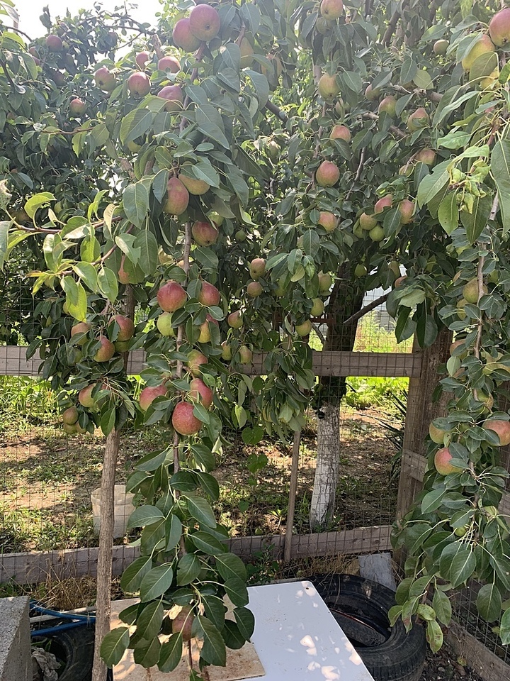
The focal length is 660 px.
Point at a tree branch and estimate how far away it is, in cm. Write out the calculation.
Position in the image: (366, 310)
Opposite edges: (343, 325), (389, 294)
Size in the image = √((389 - 343)² + (325 - 294)²) = 55 px
Real size ≈ 26.0 cm
Distance from the camera = focal length · real size / size in the image = 660 · 26.0 / 55 = 312.0 cm
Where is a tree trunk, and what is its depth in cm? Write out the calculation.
Position in the image: (331, 400)
Opposite edges: (318, 530), (348, 264)
Size in the image = √((348 - 318)² + (530 - 264)²) = 268 px
Real size ≈ 134.5 cm
Distance from the camera = focal length · real size / size in the image = 660 · 134.5 / 268 = 331.2 cm
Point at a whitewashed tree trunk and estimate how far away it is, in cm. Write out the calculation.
Position in the image: (326, 467)
Opposite edges: (319, 529), (335, 400)
Size in the image = √((335 - 319)² + (529 - 400)²) = 130 px
Real size ≈ 65.7 cm
Distance from the camera = focal length · real size / size in the image = 660 · 65.7 / 130 = 333.6 cm
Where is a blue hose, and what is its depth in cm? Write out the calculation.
Position in the image: (60, 616)
Opposite edges: (30, 608), (95, 621)
Size in the image = √((95 - 30)² + (621 - 608)²) = 66 px
Real size ≈ 25.7 cm
Distance from the camera = focal length · real size / size in the image = 660 · 25.7 / 66 = 257.0 cm
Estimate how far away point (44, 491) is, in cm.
365.9
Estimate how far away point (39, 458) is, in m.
4.020
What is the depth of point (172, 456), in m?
1.672
